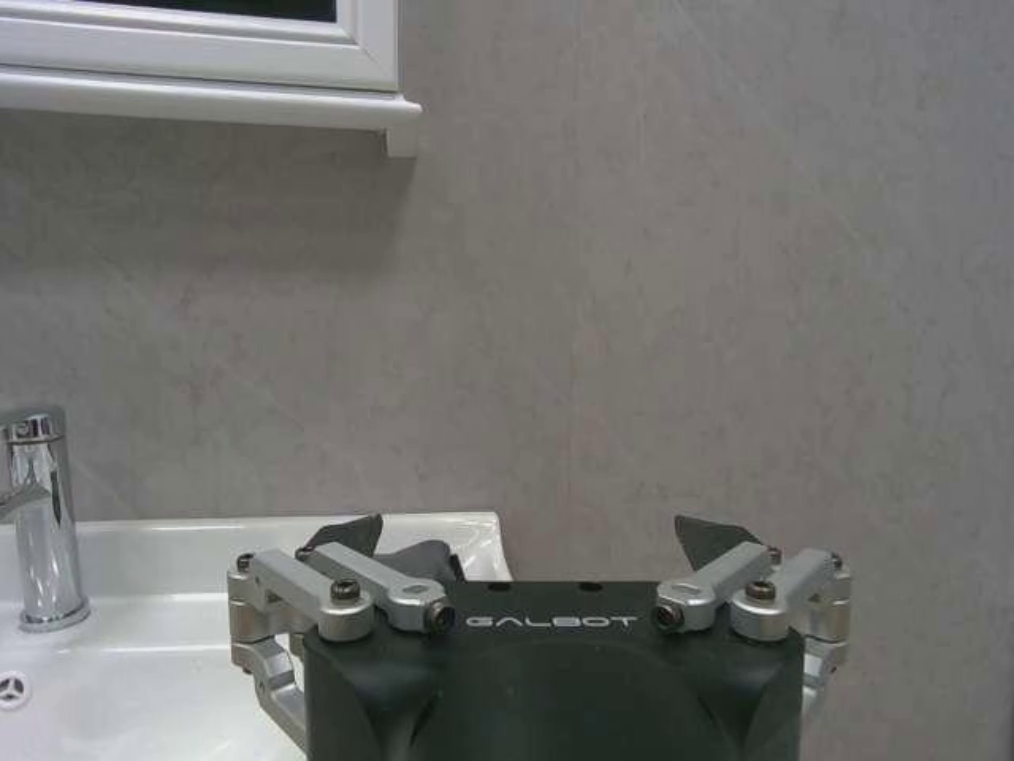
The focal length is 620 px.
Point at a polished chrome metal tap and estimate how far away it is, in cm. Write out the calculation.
Location: (34, 435)
Endpoints: (25, 409), (53, 630)
Apparent size = sqrt((53 - 25)**2 + (630 - 409)**2) = 223 px
True size ~ 19.4 cm
Depth = focal length * true size / apparent size = 620 * 19.4 / 223 = 53.9 cm
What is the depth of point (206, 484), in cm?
61.2
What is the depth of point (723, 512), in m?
0.699
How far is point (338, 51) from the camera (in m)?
0.488
